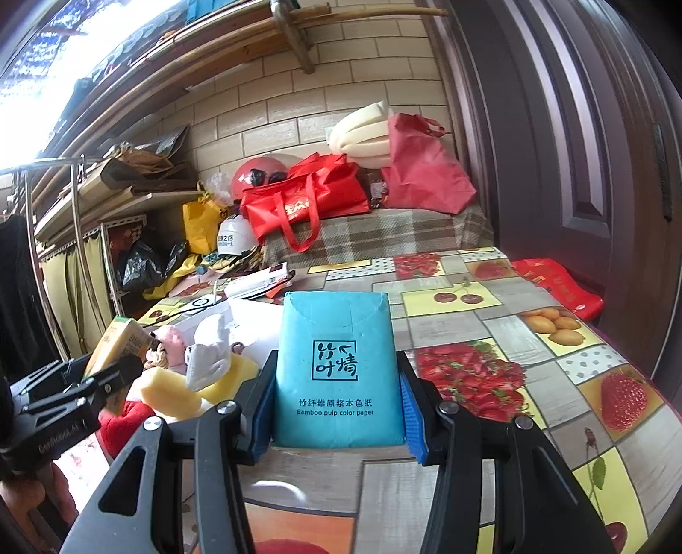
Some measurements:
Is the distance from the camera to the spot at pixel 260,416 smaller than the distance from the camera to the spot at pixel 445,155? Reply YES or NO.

YES.

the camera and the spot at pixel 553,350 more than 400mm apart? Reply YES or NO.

NO.

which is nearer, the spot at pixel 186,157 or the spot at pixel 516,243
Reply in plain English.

In the comparison between the spot at pixel 186,157 and the spot at pixel 516,243, the closer to the camera is the spot at pixel 516,243.

